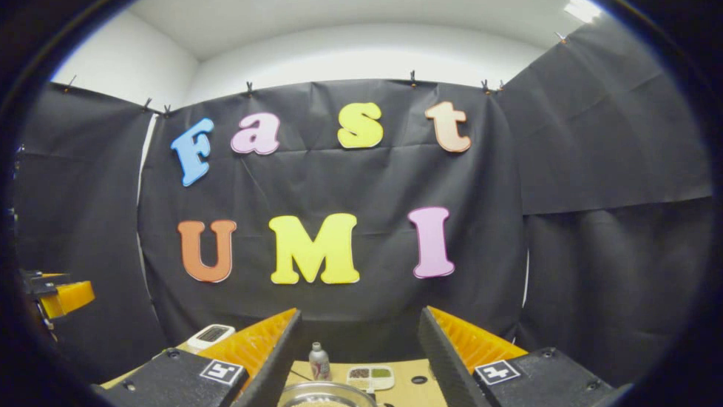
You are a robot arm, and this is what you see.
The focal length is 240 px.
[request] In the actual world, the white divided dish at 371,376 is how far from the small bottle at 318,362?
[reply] 20.4 centimeters
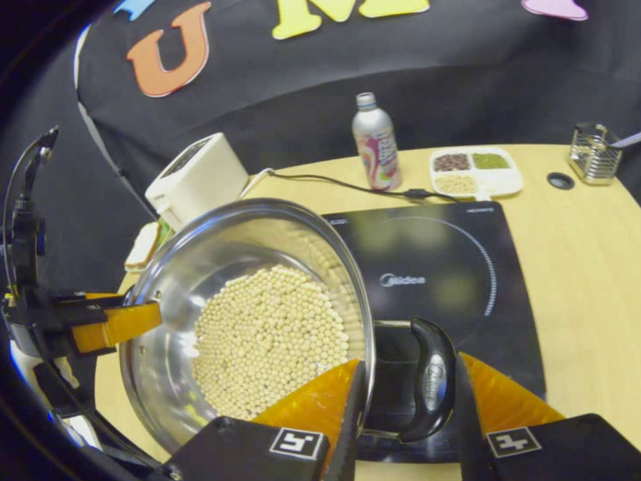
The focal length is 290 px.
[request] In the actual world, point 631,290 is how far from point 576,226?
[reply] 14.1 centimeters
